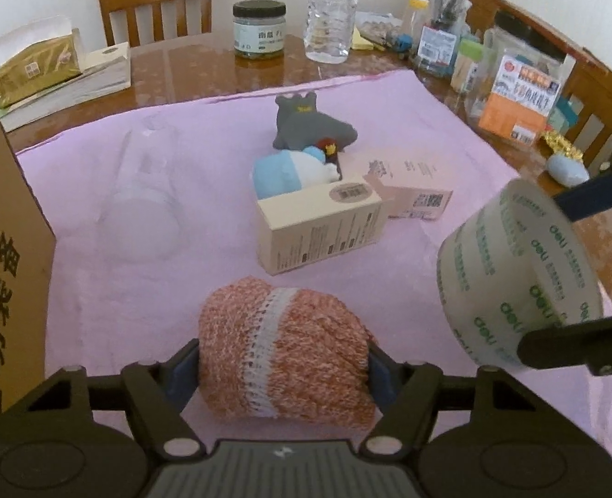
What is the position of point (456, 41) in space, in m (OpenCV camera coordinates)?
(0.220, -0.298, 0.396)

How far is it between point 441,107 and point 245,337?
37.2cm

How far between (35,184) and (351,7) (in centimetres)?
42.1

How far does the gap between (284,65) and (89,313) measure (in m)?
0.383

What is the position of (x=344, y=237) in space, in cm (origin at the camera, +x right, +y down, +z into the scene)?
(2.3, -0.7, 20.5)

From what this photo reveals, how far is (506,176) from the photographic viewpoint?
30.0 centimetres

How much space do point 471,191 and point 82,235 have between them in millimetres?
313

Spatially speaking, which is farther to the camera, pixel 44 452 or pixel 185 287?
pixel 185 287

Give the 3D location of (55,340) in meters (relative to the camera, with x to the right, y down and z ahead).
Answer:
(-0.149, 0.053, 0.160)

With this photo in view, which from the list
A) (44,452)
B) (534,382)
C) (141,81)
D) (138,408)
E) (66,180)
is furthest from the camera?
(141,81)

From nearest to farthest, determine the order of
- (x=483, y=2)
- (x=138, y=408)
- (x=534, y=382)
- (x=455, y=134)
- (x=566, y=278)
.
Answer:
(x=138, y=408) < (x=566, y=278) < (x=534, y=382) < (x=455, y=134) < (x=483, y=2)

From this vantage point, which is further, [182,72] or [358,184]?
[182,72]

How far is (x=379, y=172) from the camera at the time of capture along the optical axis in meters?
0.228

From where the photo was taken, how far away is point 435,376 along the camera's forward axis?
9.0 cm

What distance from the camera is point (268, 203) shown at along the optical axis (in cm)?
18.4

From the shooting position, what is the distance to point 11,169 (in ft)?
0.470

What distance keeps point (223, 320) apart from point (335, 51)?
41.5 centimetres

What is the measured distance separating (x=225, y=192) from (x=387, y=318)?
143mm

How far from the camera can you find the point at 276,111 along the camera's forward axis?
32.2cm

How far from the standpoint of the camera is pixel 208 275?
20.1 cm

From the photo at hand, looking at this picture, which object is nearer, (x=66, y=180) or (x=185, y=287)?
(x=185, y=287)

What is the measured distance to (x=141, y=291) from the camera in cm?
18.9

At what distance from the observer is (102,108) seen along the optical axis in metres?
0.330
